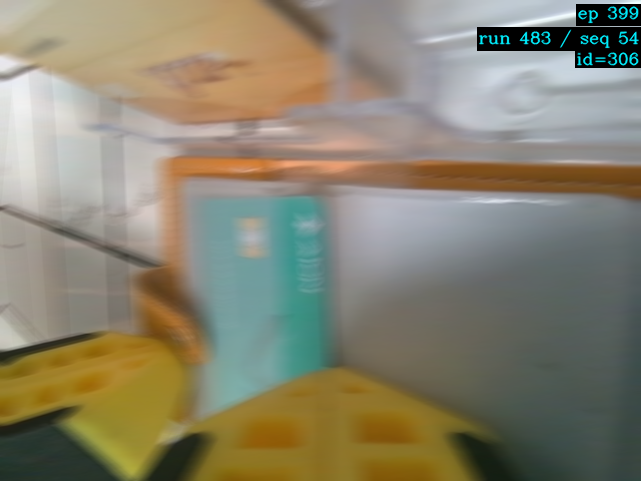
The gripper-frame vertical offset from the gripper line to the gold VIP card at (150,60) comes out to 7.0cm up.
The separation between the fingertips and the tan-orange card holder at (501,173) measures 6.0cm.
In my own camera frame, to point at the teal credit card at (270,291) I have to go up.
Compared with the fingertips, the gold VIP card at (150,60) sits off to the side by 3.8cm to the left.
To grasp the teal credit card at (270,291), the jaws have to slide left.
